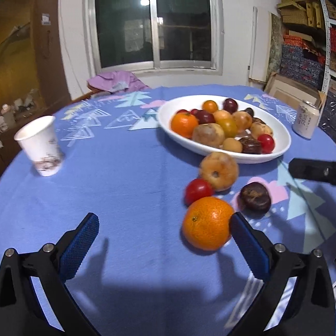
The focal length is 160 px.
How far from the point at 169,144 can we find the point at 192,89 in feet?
1.19

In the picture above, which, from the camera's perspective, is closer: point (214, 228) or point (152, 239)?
point (214, 228)

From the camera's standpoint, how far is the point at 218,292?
9.9 centimetres

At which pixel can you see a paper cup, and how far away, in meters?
(41, 147), 0.180 meters

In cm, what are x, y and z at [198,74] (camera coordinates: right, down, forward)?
(27.6, -83.1, 122.1)

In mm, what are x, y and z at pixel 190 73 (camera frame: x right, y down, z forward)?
(204, -832, 1214)

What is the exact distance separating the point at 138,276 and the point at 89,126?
33.5cm

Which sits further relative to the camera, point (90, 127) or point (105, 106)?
point (105, 106)

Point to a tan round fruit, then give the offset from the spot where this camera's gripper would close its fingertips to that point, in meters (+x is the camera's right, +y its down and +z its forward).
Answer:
(218,170), offset (0.059, -0.034, 0.036)

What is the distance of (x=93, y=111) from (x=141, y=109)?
5.94 inches

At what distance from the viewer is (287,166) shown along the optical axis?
21.4 centimetres

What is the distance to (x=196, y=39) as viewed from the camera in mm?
1089

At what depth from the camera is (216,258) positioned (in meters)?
0.12

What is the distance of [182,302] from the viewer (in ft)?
0.31

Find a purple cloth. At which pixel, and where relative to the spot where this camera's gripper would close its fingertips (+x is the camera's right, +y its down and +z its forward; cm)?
(116, 80), offset (-33.8, -63.0, 79.1)

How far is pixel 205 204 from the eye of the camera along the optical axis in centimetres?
12.2

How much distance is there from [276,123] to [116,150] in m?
0.32

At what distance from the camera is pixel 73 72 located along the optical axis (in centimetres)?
100.1

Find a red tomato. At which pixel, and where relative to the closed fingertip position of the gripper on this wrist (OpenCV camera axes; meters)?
(197, 191), offset (0.034, -0.014, 0.026)

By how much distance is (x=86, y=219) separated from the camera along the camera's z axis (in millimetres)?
95

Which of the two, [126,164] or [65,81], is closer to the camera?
[126,164]
